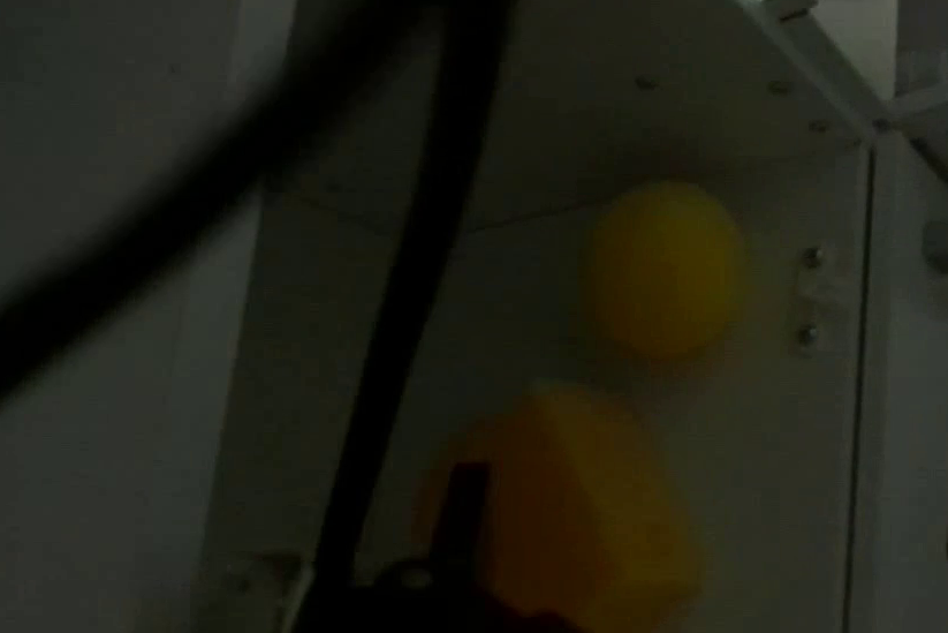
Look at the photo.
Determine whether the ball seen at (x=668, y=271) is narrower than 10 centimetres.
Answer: Yep.
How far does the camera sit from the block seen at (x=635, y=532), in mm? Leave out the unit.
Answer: 319
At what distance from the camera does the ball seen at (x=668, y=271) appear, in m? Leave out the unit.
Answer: 0.327
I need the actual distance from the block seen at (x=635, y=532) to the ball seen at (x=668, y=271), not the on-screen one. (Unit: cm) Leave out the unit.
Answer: 10.1
